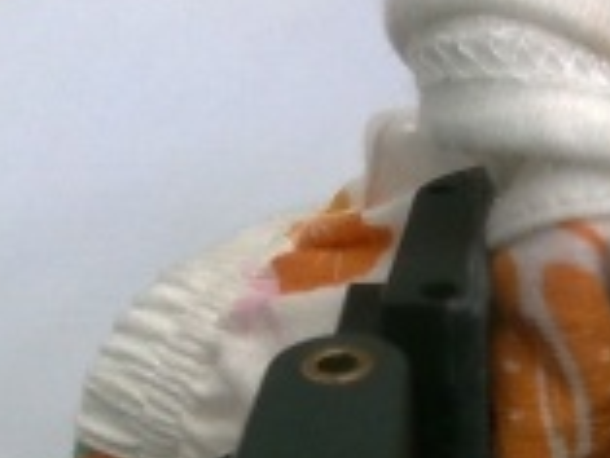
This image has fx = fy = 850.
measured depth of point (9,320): 27.4 centimetres
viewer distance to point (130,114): 33.5 centimetres
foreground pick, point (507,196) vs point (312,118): point (507,196)
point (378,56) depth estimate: 37.4 centimetres
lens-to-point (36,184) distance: 31.0 centimetres
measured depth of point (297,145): 33.4 centimetres
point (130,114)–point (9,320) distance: 9.5 centimetres
